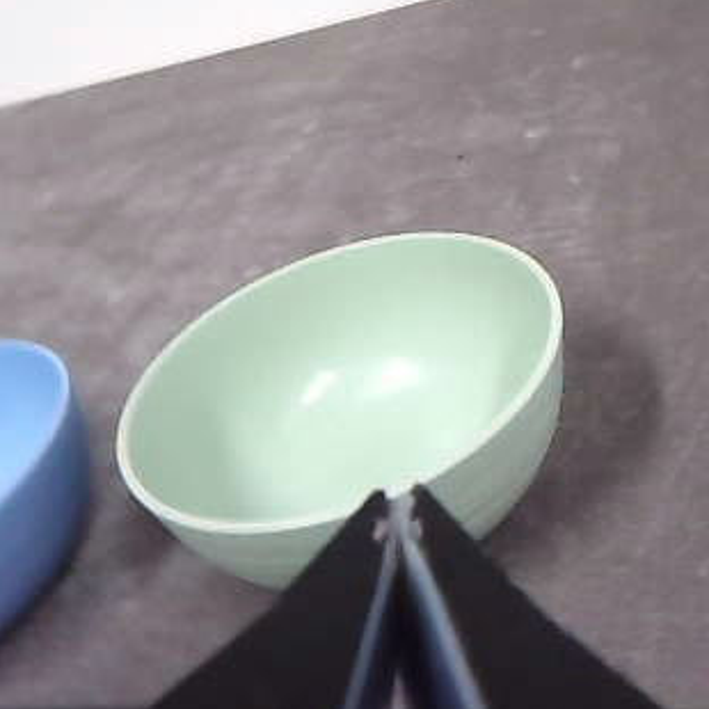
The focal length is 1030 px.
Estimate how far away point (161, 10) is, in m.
0.817
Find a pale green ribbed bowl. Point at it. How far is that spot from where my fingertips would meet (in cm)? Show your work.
Where the fingertips would meet: pixel (399, 515), depth: about 13.4 cm
Pale green ribbed bowl: pixel (348, 401), depth: about 35.9 cm
Forward = object depth - fingertip depth = 35.9 - 13.4 = 22.5 cm
Right of the fingertips: about -1.8 cm
Down from the fingertips: about 0.4 cm
Straight-line distance = sqrt(forward^2 + right^2 + down^2) = sqrt(22.5^2 + (-1.8)^2 + 0.4^2) = 22.6 cm
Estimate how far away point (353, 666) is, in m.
0.087
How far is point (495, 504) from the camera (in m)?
0.268
